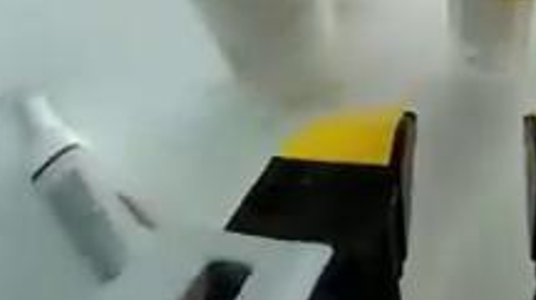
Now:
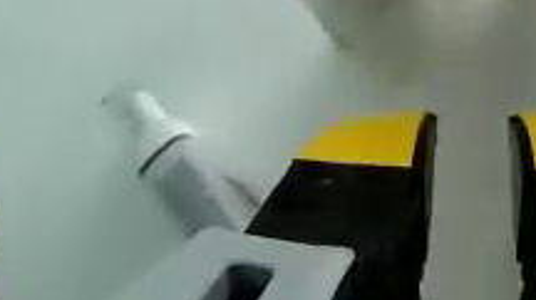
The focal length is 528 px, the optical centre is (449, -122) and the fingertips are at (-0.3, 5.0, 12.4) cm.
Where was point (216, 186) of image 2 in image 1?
[106, 201]
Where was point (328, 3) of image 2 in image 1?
[227, 25]
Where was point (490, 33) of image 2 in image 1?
[388, 66]
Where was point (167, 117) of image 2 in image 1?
[60, 126]
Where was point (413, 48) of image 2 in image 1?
[309, 74]
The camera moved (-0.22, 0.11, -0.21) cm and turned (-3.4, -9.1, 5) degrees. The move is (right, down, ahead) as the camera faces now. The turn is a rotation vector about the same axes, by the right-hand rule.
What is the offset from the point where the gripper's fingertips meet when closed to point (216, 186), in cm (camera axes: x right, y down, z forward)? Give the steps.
Match in image 1: (106, 201)
Lens distortion: too large to triangulate
Depth by eye ≈ 13.8 cm
Right of the camera ≈ -7.6 cm
Down from the camera ≈ 10.0 cm
Offset = (right, down, depth) - fingertips = (-7.6, 10.0, 13.8) - (-0.3, 5.0, 12.4) = (-7.3, 5.0, 1.4) cm
Between the fingers? no
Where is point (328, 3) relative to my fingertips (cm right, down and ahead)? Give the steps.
Match in image 1: (227, 25)
Lens distortion: too large to triangulate
Depth by eye ≈ 15.8 cm
Right of the camera ≈ -3.7 cm
Down from the camera ≈ 3.9 cm
Offset = (right, down, depth) - fingertips = (-3.7, 3.9, 15.8) - (-0.3, 5.0, 12.4) = (-3.4, -1.1, 3.4) cm
Between the fingers? no
